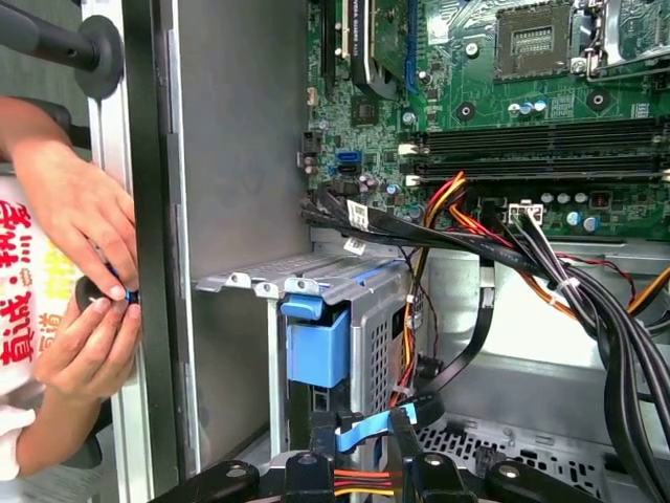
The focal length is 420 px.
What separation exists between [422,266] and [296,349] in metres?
0.102

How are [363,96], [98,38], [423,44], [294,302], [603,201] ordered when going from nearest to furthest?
[294,302]
[603,201]
[423,44]
[363,96]
[98,38]

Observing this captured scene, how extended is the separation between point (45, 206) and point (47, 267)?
20.4 centimetres

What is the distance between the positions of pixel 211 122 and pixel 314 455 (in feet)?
0.616

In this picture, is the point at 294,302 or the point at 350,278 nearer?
the point at 294,302

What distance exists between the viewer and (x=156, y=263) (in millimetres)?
192

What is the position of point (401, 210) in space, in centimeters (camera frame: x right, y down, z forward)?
(4.9, -3.2, 29.7)

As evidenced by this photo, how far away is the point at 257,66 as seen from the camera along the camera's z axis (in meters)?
0.265

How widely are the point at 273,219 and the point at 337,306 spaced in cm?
12.1

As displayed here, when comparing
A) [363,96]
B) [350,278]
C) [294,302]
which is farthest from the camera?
[363,96]

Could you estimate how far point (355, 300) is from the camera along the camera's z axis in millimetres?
186

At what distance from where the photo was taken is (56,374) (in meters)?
0.398

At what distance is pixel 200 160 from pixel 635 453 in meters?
0.239

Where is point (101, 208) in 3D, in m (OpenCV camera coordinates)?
(-0.230, -0.047, 0.409)

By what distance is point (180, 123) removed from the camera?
18.5 cm

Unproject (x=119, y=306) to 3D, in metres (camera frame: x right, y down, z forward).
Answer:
(-0.214, 0.051, 0.416)

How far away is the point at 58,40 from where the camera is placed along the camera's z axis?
1.274 feet

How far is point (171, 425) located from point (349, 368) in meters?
0.093

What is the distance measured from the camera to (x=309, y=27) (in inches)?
12.30

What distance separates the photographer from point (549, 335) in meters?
0.281

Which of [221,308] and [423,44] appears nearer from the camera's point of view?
[221,308]

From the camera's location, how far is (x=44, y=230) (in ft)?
1.339

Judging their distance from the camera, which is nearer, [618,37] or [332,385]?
[332,385]
